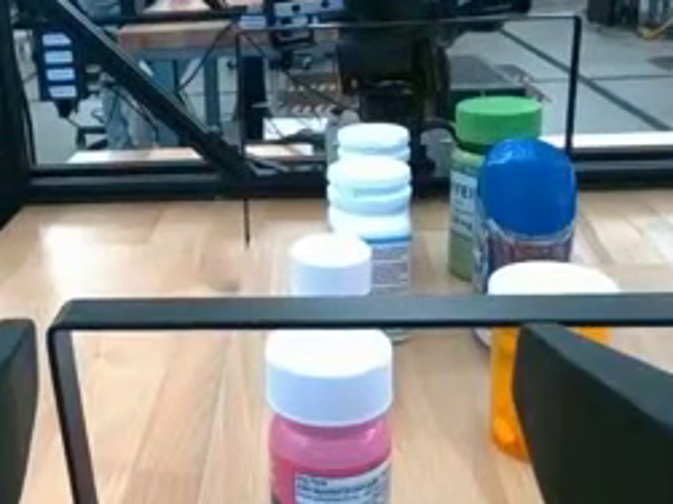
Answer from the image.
Let me know the depth of pixel x=315, y=457. In centimeters, please.
Answer: 26.8 centimetres
Estimate how far pixel x=424, y=403 lies from pixel x=671, y=483 in the physical scene. In centimeters, please.
Answer: 32.1 centimetres
What's the z-distance of pixel x=49, y=247 from the camera, in centimeters?
Answer: 70.6 centimetres
Please report the distance between the lens and pixel x=309, y=159. In centimeters, please.
Answer: 83.0 centimetres
Can you tell if pixel x=446, y=408 is closer to the camera than pixel x=89, y=384?
Answer: yes
More than 20 centimetres between the camera and pixel x=424, y=403?
Answer: yes
Find the depth of pixel x=671, y=483. In centimeters, please.
Answer: 8.4 centimetres
Can you estimate how far pixel x=89, y=384 is from pixel x=315, y=457, in centimeters?
Answer: 26.9 centimetres
